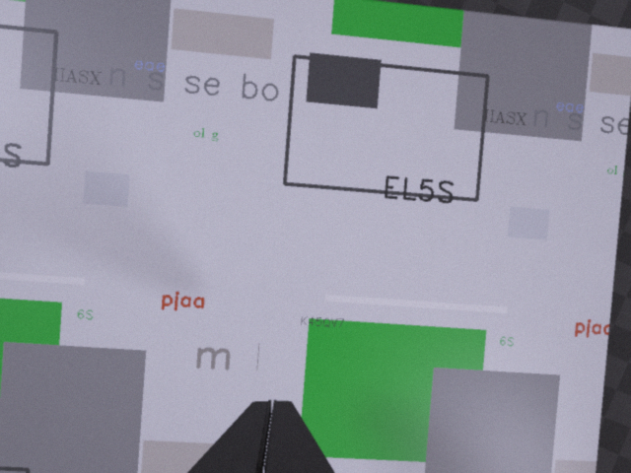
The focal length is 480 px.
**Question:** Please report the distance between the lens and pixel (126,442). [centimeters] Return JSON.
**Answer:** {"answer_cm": 17.0}

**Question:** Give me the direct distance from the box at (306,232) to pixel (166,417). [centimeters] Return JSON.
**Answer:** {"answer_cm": 8.3}

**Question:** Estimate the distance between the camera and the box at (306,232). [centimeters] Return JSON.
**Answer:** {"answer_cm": 17.2}

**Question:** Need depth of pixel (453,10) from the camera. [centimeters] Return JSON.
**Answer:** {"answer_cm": 17.3}

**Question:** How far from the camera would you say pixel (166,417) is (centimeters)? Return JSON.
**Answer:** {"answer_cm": 17.1}

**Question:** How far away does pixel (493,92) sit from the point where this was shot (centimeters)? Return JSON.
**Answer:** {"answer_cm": 17.5}

